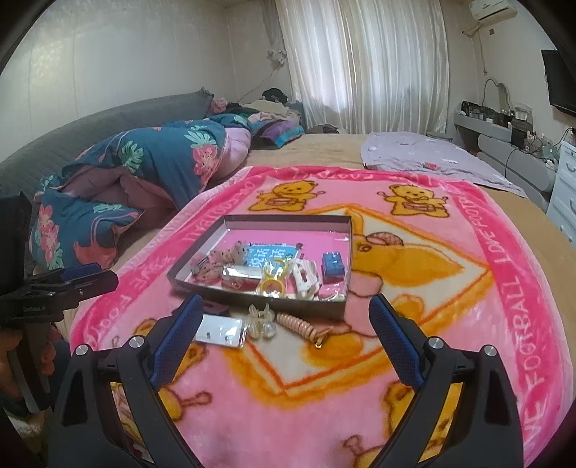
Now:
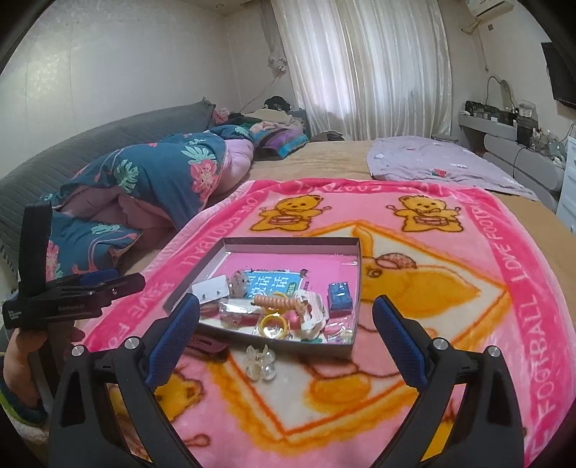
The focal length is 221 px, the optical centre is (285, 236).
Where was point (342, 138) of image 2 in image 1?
[337, 131]
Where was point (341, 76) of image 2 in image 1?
[339, 71]
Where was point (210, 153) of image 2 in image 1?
[211, 138]
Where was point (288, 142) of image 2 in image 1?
[284, 133]
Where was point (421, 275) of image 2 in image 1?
[407, 251]
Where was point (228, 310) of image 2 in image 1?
[230, 273]
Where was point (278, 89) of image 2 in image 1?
[276, 81]
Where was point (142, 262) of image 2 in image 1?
[143, 240]
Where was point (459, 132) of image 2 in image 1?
[454, 131]
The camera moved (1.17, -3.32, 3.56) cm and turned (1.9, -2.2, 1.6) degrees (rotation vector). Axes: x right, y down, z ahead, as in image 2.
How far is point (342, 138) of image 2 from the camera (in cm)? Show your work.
Same point in image 1: (337, 131)
Lens distortion: too large to triangulate
Depth by eye ≈ 232.5 cm
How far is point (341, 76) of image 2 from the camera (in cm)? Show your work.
Same point in image 1: (339, 71)
Lens distortion: too large to triangulate
Depth by eye ≈ 203.5 cm
